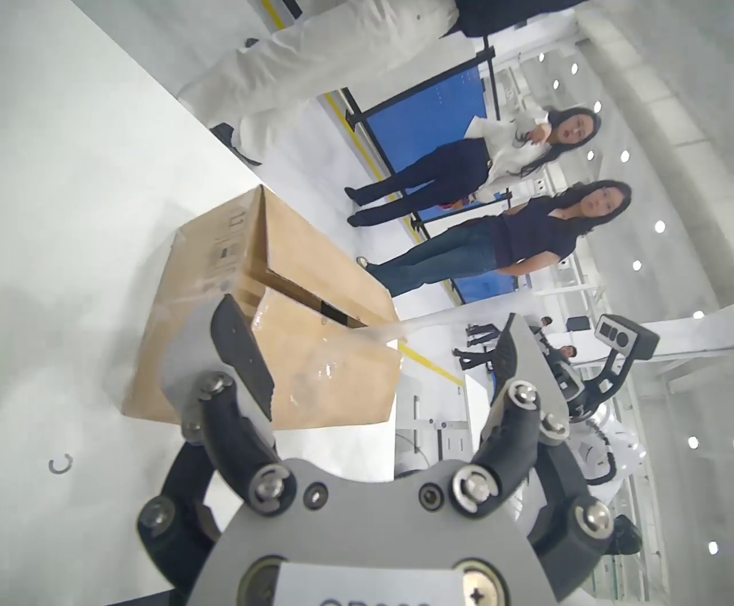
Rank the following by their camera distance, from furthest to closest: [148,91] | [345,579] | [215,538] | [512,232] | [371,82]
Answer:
1. [371,82]
2. [512,232]
3. [148,91]
4. [215,538]
5. [345,579]

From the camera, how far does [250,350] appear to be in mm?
104

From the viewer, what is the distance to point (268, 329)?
237mm

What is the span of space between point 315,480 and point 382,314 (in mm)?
389

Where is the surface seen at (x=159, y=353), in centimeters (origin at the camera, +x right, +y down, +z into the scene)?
(-21.7, 5.0, 27.1)

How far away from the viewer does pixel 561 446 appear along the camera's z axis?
7.4 centimetres

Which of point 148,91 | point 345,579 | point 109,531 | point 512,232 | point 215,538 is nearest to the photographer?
point 345,579

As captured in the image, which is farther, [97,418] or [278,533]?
[97,418]

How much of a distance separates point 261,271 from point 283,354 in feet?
0.277

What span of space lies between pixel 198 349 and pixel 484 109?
8.999 feet

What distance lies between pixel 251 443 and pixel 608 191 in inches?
73.24

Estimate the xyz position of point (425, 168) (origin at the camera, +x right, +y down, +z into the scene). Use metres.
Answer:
(0.341, -0.871, 1.748)

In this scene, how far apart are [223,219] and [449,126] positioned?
254.5 centimetres

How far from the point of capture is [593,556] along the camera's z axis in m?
0.053

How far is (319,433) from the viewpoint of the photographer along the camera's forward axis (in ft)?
1.771

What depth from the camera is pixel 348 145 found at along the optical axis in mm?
2228

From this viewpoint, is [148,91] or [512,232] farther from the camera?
[512,232]

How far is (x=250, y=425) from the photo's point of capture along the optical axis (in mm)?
75

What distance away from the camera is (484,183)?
168.1cm

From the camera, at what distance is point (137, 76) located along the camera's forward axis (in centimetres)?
32.7

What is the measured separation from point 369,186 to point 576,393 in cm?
198.1

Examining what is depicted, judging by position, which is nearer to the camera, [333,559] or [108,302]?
[333,559]

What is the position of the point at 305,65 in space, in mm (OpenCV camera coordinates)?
(-216, -763, 842)
